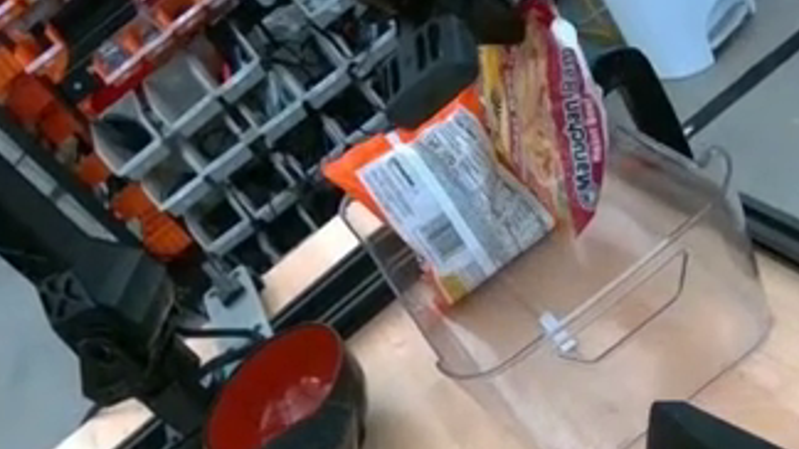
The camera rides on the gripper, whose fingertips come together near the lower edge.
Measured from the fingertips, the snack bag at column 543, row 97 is 0.373 meters away.
